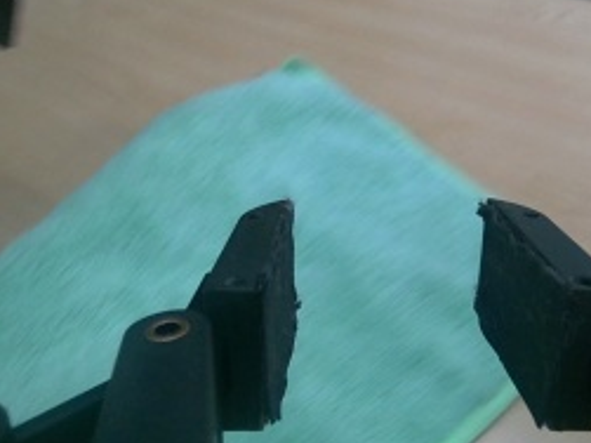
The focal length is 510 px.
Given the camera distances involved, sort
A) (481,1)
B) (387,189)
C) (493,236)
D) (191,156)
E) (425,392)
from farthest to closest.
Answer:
(481,1) > (191,156) > (387,189) > (425,392) > (493,236)

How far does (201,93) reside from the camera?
0.344 m

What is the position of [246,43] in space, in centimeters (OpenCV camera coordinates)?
(-3.6, -13.2, 38.1)

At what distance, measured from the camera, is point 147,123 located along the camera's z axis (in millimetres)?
327

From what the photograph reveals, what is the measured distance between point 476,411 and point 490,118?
0.574ft

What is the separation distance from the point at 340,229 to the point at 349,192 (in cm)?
2.6

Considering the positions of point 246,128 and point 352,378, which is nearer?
point 352,378

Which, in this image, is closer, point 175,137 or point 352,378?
point 352,378

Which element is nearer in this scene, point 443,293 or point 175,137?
point 443,293

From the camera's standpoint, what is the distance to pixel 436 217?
0.800ft

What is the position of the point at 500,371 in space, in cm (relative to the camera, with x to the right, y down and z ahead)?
(7.8, 5.7, 18.9)

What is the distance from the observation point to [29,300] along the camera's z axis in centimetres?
24.4

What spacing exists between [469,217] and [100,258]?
0.590 feet

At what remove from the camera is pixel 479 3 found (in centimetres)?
38.5

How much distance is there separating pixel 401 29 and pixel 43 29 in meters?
0.292

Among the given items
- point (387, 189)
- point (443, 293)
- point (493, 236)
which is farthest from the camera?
point (387, 189)

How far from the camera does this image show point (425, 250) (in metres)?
0.232

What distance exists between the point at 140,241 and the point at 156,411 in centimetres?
21.3

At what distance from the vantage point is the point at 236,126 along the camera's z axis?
12.35 inches

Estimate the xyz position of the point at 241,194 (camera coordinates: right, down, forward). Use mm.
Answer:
(-28, -14, 273)

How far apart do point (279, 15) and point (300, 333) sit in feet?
0.940

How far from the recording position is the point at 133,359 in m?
0.065

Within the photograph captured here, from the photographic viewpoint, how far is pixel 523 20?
36.0 centimetres
